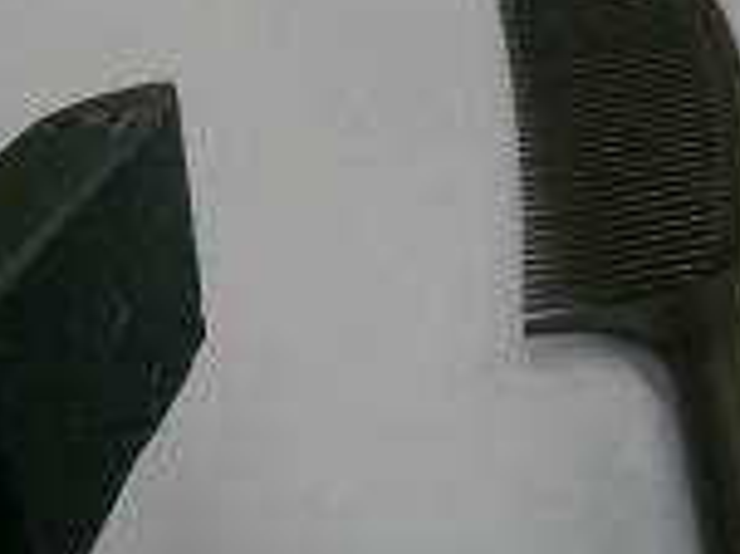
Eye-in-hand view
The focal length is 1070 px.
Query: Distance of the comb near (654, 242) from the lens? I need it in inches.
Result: 8.0 in
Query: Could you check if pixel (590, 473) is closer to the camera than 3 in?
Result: Nope
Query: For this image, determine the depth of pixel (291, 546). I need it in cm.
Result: 20.2 cm
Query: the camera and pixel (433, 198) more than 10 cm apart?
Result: Yep
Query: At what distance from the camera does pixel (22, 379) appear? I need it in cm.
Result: 7.6 cm
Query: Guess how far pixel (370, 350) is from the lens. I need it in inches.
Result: 8.5 in
